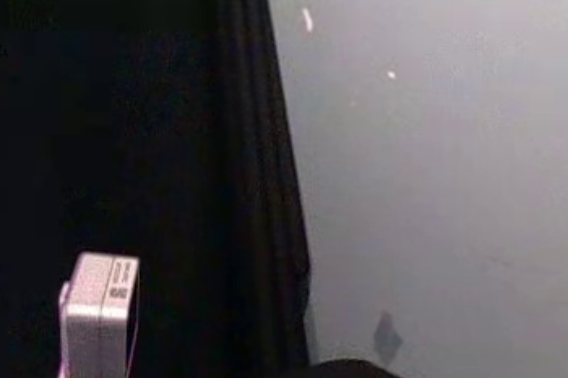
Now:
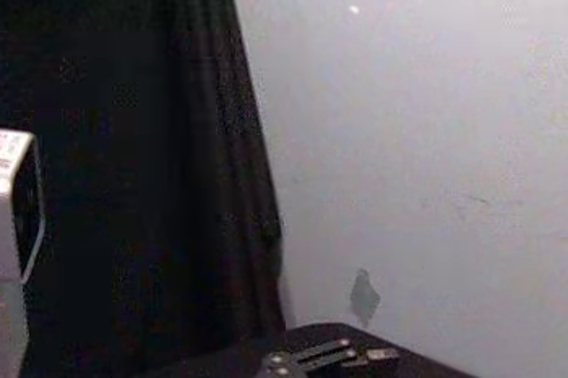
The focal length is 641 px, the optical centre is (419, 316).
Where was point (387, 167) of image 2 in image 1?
[415, 222]
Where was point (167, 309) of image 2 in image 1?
[199, 337]
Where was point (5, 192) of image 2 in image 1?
[123, 318]
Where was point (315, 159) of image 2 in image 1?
[347, 206]
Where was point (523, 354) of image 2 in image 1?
out of view
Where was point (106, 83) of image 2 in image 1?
[154, 126]
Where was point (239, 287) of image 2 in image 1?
[267, 320]
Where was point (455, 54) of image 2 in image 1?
[485, 128]
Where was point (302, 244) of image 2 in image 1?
[329, 281]
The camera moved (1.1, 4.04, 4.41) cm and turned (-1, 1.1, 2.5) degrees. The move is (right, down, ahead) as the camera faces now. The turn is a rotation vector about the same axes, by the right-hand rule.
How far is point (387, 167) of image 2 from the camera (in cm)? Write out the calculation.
Match in image 1: (415, 222)
Lens distortion: small
Corrected for the turn = (415, 222) rotated by (1, -1.1, -2.5) degrees = (398, 211)
Disparity in y = 211 - 167 = 44 px
Pixels from centre = 211 - 316 = -105 px
Depth = (focal length · move down - pixels from centre · move ahead) / disparity = (641 · 4.04 - (-105) · 4.41) / 44 = (2589.64 - (-463.05)) / 44 = 3052.69 / 44 = 69.4 cm
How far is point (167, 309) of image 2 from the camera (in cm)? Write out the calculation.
Match in image 1: (199, 337)
Lens distortion: small
Corrected for the turn = (199, 337) rotated by (1, -1.1, -2.5) degrees = (186, 336)
Disparity in y = 336 - 309 = 27 px
Pixels from centre = 336 - 316 = 20 px
Depth = (focal length · move down - pixels from centre · move ahead) / disparity = (641 · 4.04 - 20 · 4.41) / 27 = (2589.64 - 88.2) / 27 = 2501.44 / 27 = 92.6 cm
